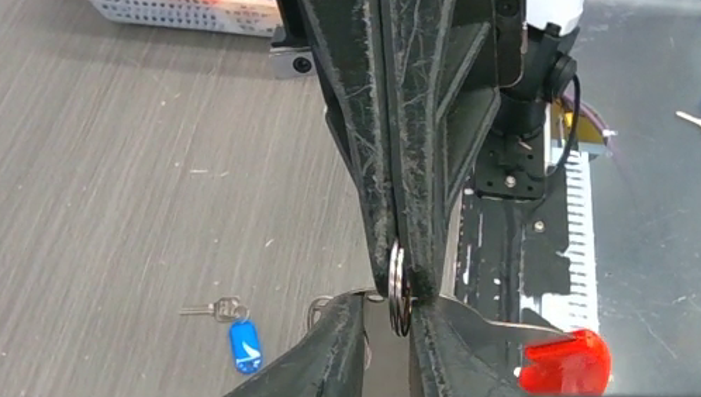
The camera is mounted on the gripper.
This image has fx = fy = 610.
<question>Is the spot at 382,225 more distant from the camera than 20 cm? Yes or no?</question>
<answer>no</answer>
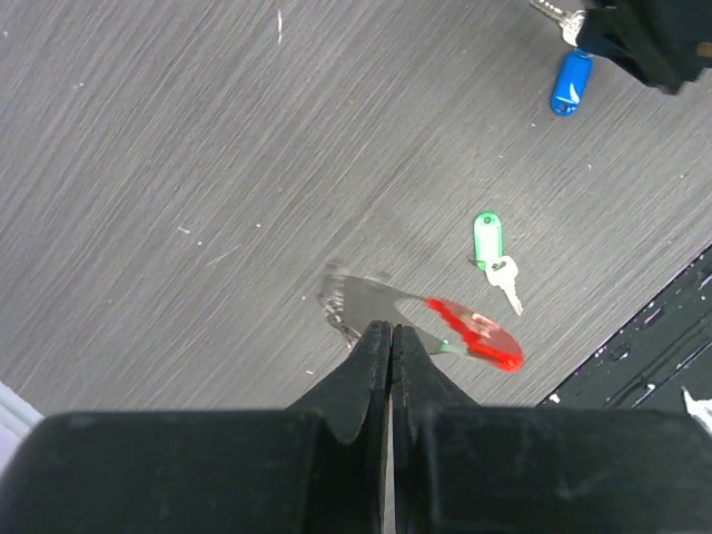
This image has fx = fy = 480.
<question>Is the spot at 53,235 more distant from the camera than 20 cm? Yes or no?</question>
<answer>yes</answer>
